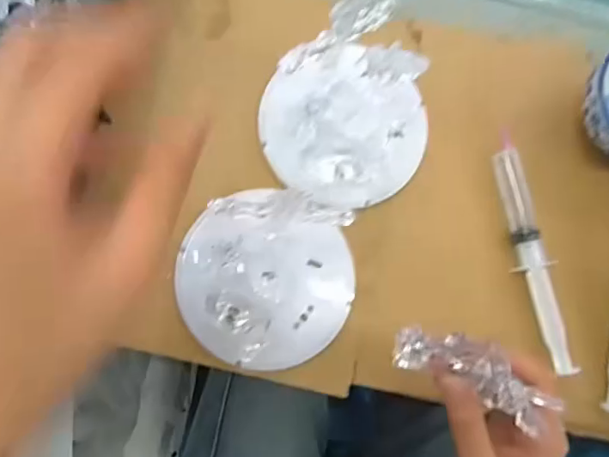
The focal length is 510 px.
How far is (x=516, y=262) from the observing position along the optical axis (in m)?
0.41

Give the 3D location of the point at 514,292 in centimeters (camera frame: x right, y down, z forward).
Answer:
(16.0, 4.9, 40.6)

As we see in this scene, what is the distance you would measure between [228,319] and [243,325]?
12 mm

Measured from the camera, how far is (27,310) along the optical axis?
0.14 meters

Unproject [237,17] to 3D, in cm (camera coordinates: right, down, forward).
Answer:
(-5.4, -16.9, 40.8)

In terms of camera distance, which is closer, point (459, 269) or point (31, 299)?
point (31, 299)

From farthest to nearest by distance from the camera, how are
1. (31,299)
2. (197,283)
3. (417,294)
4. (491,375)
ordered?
(417,294), (197,283), (491,375), (31,299)

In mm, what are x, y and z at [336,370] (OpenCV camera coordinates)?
(23, 106, 385)

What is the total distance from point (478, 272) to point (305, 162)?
158 millimetres

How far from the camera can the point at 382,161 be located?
40.4 cm

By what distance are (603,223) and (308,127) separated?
249 millimetres

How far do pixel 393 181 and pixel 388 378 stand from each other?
0.15 m

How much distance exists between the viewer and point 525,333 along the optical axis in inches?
15.79

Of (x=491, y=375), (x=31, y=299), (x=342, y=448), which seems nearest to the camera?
(x=31, y=299)

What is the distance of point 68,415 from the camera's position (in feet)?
1.72

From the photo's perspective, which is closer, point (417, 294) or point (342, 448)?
point (417, 294)

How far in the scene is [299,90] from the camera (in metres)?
0.37

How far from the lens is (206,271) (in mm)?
360

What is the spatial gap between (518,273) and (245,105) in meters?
0.25

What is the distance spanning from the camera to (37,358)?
0.14 metres

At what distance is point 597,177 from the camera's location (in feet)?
1.40

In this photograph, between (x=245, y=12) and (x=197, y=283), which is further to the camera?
(x=245, y=12)
